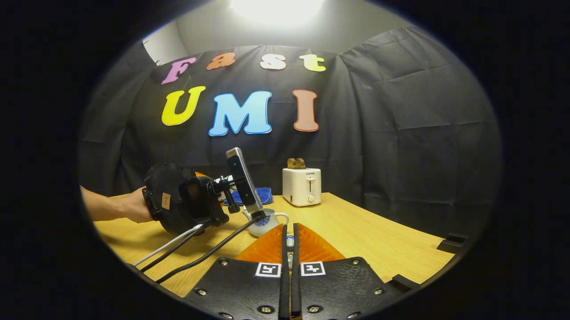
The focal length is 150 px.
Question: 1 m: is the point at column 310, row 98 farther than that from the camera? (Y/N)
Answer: N

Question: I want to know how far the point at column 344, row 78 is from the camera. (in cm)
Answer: 81.6 cm

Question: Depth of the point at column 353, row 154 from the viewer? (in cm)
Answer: 74.8 cm

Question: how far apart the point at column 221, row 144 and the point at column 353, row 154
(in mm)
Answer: 752 mm

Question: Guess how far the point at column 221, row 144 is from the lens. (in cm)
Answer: 73.2 cm

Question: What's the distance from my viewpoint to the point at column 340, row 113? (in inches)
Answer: 32.0 in

